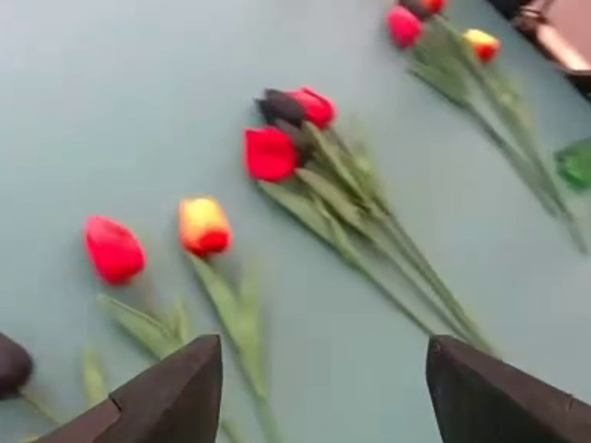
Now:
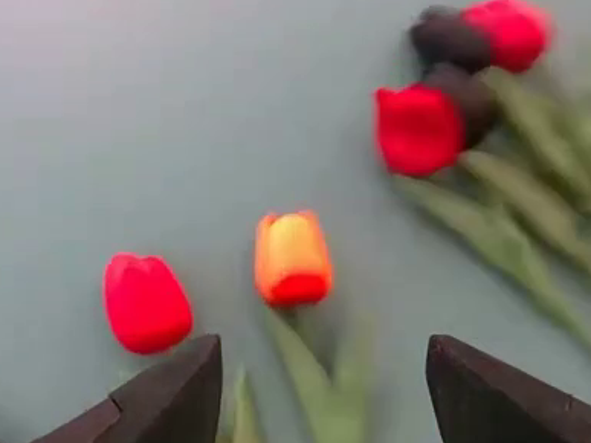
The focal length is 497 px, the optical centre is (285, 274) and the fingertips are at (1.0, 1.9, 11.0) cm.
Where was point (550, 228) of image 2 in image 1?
[347, 215]
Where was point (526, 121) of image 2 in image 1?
[329, 155]
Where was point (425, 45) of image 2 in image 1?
[268, 109]
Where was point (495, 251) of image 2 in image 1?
[318, 226]
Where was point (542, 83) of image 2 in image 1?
[333, 135]
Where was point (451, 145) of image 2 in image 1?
[290, 164]
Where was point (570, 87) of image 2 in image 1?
[347, 139]
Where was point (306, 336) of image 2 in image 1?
[218, 270]
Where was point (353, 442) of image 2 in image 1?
[254, 333]
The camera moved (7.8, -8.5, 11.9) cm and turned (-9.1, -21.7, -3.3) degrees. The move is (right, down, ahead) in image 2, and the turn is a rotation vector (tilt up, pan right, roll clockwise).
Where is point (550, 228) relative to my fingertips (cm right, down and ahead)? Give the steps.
In image 1: (347, 215)
Lens distortion: small
With the camera's turn undone = (347, 215) rotated by (9.1, 21.7, 3.3) degrees = (572, 128)
Disparity in y = 128 - 228 = -100 px
Pixels from centre = 128 - 274 = -146 px
Depth = (focal length * move down - pixels from centre * move ahead) / disparity = (497 * (-8.5) - (-146) * 11.9) / (-100) = (-4224.5 - (-1737.4)) / (-100) = -2487.1 / (-100) = 24.9 cm
Right of the camera = (x - centre x) * depth / focal length = (550 - 285) * 24.9 / 497 = 13.3 cm
Down from the camera = (y - centre y) * depth / focal length = (228 - 274) * 24.9 / 497 = -2.3 cm
From the fingertips = (right, down, depth) - fingertips = (13.3, -2.3, 24.9) - (1.0, 1.9, 11.0) = (12.3, -4.2, 13.9) cm
Between the fingers? no
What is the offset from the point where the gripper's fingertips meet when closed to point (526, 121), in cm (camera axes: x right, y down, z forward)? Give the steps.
In image 1: (329, 155)
Lens distortion: small
With the camera's turn undone = (329, 155) rotated by (9.1, 21.7, 3.3) degrees = (556, 55)
Disparity in y = 55 - 121 = -66 px
Pixels from centre = 55 - 274 = -219 px
Depth = (focal length * move down - pixels from centre * move ahead) / disparity = (497 * (-8.5) - (-219) * 11.9) / (-66) = (-4224.5 - (-2606.1)) / (-66) = -1618.4 / (-66) = 24.5 cm
Right of the camera = (x - centre x) * depth / focal length = (526 - 285) * 24.5 / 497 = 11.9 cm
Down from the camera = (y - centre y) * depth / focal length = (121 - 274) * 24.5 / 497 = -7.5 cm
From the fingertips = (right, down, depth) - fingertips = (11.9, -7.5, 24.5) - (1.0, 1.9, 11.0) = (10.9, -9.4, 13.5) cm
Between the fingers? no
